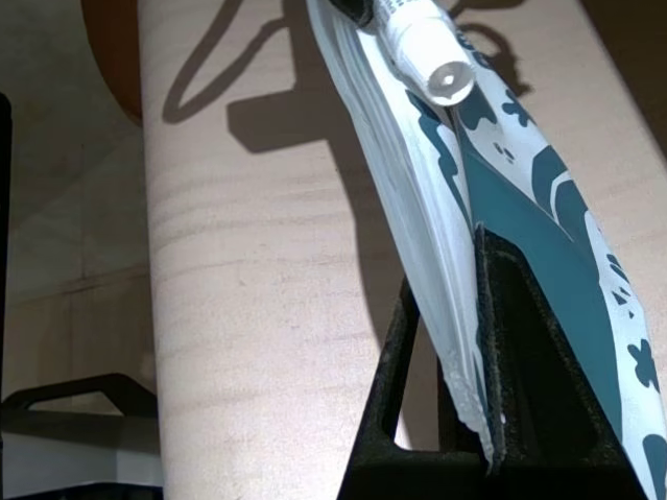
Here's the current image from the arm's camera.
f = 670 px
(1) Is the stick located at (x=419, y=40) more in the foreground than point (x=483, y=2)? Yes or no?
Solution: Yes
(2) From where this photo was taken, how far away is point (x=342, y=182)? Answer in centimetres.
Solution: 27.4 cm
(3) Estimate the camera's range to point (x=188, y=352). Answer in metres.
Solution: 0.250 m
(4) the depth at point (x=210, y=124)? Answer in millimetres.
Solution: 301 mm
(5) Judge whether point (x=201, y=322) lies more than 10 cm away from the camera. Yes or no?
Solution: Yes
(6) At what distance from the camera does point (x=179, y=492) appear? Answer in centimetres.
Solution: 22.8 cm
